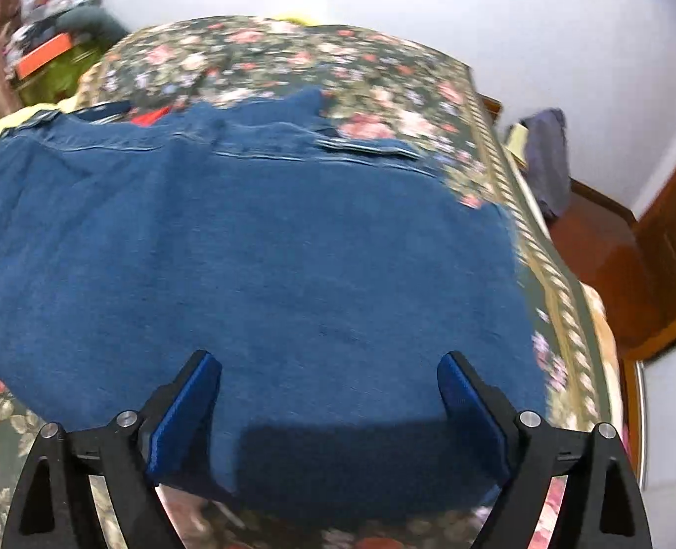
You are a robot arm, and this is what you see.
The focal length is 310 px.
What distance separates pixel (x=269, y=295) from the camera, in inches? About 6 inches.
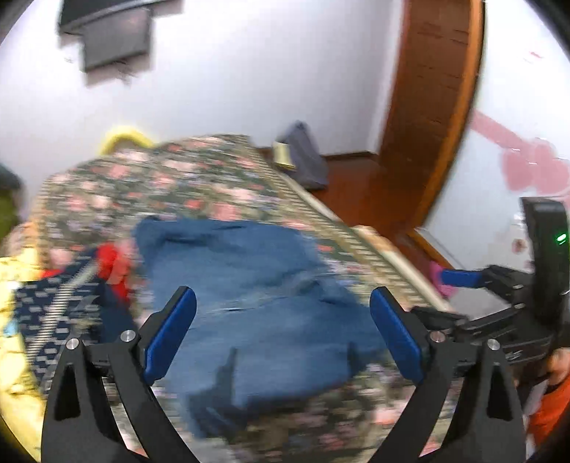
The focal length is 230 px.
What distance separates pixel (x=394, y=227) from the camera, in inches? About 53 inches.
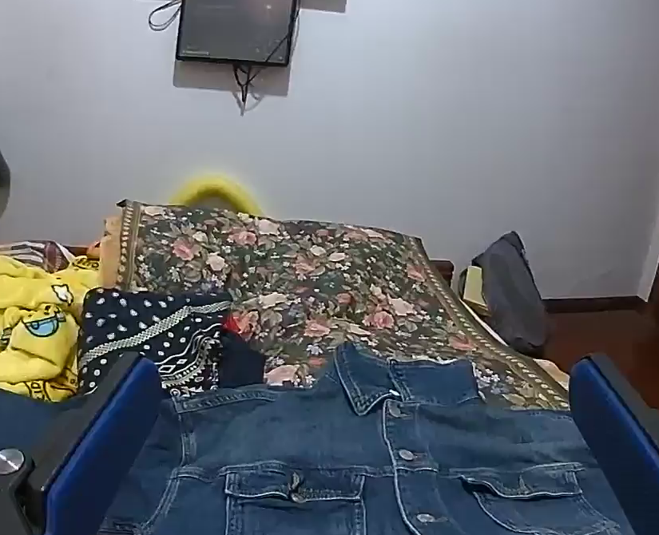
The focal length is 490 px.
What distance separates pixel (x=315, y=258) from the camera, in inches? About 41 inches.
